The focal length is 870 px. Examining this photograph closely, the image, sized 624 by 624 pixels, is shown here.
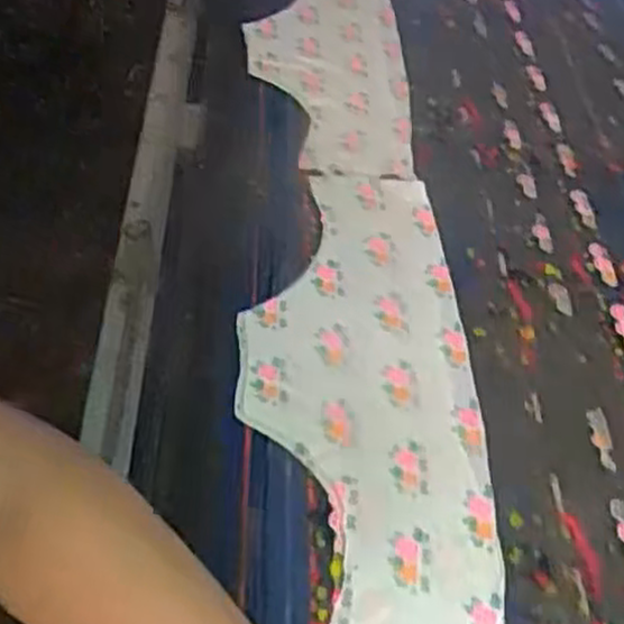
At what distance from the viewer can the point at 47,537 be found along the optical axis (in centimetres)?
43.0

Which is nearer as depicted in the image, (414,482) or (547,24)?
(414,482)

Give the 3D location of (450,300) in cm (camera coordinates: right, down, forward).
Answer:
(12.0, -1.1, 75.8)

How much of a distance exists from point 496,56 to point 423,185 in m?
0.350

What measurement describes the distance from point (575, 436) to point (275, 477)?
23.5 cm

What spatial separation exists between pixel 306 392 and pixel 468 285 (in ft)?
0.649

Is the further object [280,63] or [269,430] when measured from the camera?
[280,63]

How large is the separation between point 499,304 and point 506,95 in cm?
32.5

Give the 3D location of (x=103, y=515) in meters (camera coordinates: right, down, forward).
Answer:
(-0.105, 0.102, 0.441)

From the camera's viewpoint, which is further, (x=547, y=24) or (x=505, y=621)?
(x=547, y=24)

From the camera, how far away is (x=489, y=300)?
77.4 cm

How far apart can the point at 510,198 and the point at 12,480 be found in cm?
59.7

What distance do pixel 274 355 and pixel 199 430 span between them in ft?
0.363

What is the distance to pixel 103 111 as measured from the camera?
708 millimetres

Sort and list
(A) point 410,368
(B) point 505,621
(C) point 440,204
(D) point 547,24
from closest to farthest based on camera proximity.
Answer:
(B) point 505,621, (A) point 410,368, (C) point 440,204, (D) point 547,24

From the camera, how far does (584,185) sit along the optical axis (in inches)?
35.35

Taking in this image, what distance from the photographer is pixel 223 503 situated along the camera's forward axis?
28.93 inches

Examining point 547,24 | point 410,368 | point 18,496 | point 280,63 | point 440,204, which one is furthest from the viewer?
point 547,24

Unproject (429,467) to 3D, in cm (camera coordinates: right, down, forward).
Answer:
(8.5, 11.2, 64.2)

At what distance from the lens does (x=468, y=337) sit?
0.745m

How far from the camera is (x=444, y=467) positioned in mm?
642

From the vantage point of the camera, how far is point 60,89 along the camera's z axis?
698 millimetres

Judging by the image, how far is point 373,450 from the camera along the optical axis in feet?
2.120
